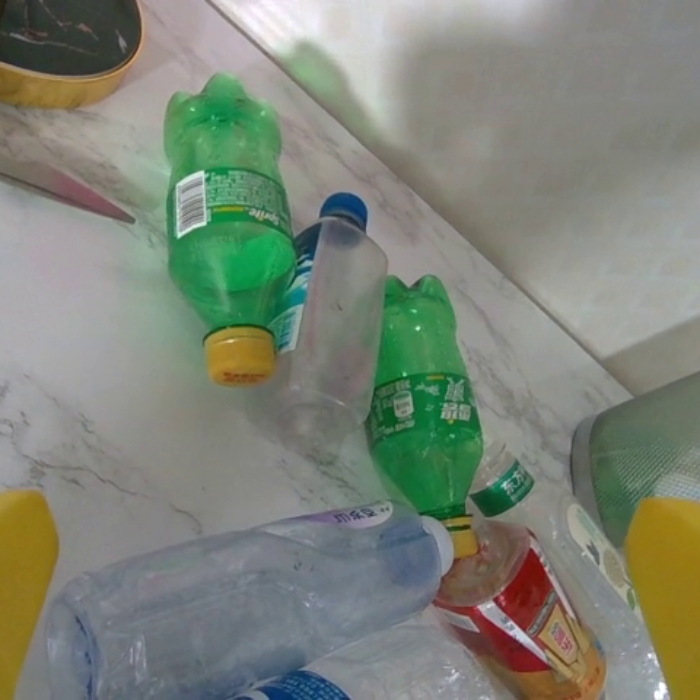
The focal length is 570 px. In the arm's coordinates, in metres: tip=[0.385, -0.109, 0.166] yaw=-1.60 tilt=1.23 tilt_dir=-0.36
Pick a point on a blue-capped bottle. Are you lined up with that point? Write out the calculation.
Blue-capped bottle: at (325, 327)
Spot straight below the gripper: (78, 604)
Gap right in the image: about 0.080 m
Gap up in the image: about 0.130 m
Image right, in the arm's axes = (cos(yaw), sin(yaw)) = (cos(-1.60), sin(-1.60)) = (-0.029, -1.000)
Image up, in the arm's axes = (-sin(yaw), cos(yaw)) = (1.000, -0.029)
Move = gap right * image right + gap up * image up = 0.080 * (-0.029, -1.000) + 0.130 * (1.000, -0.029) = (0.128, -0.084) m
New position = tip + move = (0.385, -0.109) + (0.128, -0.084) = (0.513, -0.193) m
Length of the move = sqrt(0.128^2 + (-0.084)^2) = 0.153 m
Lined up (within 0.02 m)? 0.153 >= 0.02, so no
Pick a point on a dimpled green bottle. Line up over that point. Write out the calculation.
Dimpled green bottle: at (422, 426)
Spot straight below the gripper: (78, 604)
Gap right in the image: about 0.153 m
Gap up in the image: about 0.106 m
Image right, in the arm's axes = (cos(yaw), sin(yaw)) = (cos(-1.60), sin(-1.60)) = (-0.029, -1.000)
Image up, in the arm's axes = (-sin(yaw), cos(yaw)) = (1.000, -0.029)
Move = gap right * image right + gap up * image up = 0.153 * (-0.029, -1.000) + 0.106 * (1.000, -0.029) = (0.102, -0.156) m
New position = tip + move = (0.385, -0.109) + (0.102, -0.156) = (0.487, -0.265) m
Length of the move = sqrt(0.102^2 + (-0.156)^2) = 0.186 m
Already lined up (within 0.02 m)? 0.186 >= 0.02, so no
